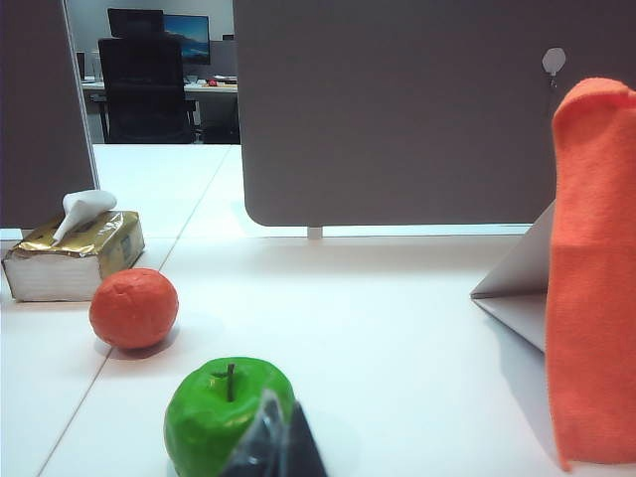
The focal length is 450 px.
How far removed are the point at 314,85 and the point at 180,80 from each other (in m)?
2.481

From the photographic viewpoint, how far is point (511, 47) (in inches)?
23.13

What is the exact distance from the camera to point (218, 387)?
0.277 meters

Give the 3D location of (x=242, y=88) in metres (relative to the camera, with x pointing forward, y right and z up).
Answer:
(0.579, -0.107, 0.193)

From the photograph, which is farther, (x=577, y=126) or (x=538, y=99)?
(x=538, y=99)

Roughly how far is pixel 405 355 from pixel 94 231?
378mm

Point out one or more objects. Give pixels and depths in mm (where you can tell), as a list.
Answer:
- mirror [517, 283]
- black chair [147, 89]: 2768 mm
- tissue box [75, 256]: 477 mm
- green apple [231, 411]: 258 mm

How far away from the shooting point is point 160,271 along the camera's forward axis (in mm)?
567

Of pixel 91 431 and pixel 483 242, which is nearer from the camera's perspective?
pixel 91 431

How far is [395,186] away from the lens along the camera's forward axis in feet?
2.133

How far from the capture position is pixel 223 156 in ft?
3.896

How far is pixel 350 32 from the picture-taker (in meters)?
0.564

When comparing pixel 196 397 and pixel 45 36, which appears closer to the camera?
pixel 196 397

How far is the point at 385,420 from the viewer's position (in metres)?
0.342

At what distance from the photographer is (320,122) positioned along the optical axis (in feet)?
1.981

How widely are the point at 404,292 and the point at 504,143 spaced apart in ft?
0.907

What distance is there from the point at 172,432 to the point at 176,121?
2.924 meters

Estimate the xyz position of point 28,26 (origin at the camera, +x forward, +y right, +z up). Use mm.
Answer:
(528, -350, 250)
